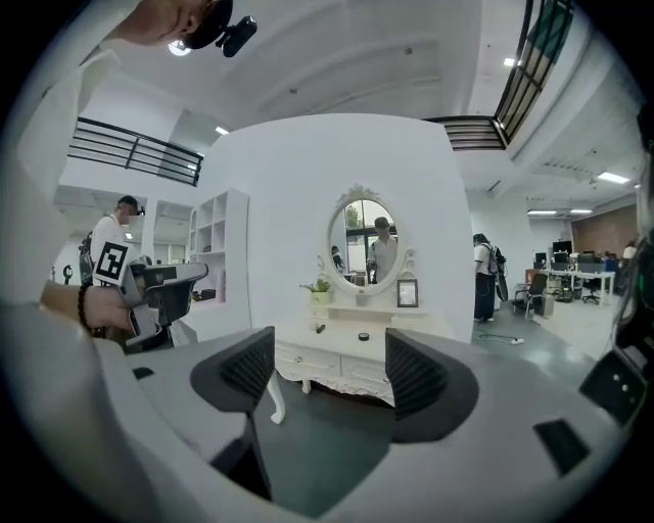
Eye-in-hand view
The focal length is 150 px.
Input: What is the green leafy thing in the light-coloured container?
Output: It is a small potted plant.
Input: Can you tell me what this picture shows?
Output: It is a wide fisheye view from a gripper facing a white dressing table with an oval mirror, in a bright open indoor space with several people around.
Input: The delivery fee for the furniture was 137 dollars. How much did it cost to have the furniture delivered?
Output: The delivery fee was 137 dollars.
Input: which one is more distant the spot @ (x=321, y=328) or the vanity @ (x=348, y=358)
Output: spot @ (x=321, y=328)
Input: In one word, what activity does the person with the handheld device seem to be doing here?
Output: Recording
